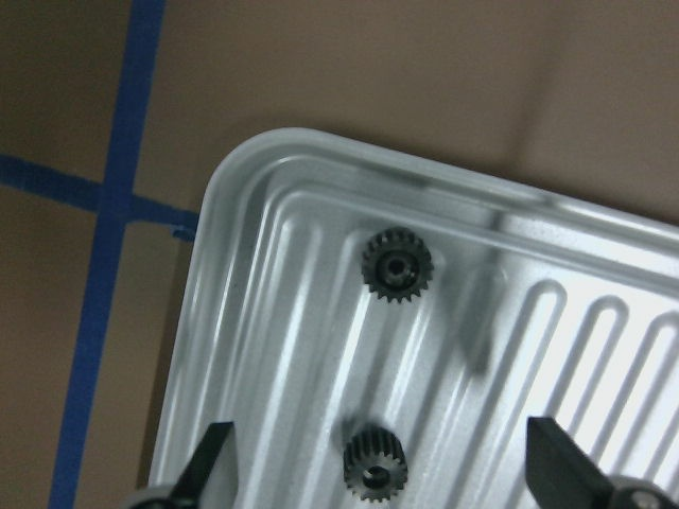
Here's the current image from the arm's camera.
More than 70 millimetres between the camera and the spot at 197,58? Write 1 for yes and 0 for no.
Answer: 1
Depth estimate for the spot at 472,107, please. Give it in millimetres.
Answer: Roughly 143 millimetres from the viewpoint.
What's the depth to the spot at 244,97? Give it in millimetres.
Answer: About 147 millimetres from the camera.
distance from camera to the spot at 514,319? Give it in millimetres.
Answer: 154 millimetres.
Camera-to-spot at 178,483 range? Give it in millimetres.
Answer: Looks like 113 millimetres.
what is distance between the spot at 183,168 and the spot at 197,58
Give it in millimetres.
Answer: Best guess: 33 millimetres.
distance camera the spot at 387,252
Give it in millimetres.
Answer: Maybe 143 millimetres.
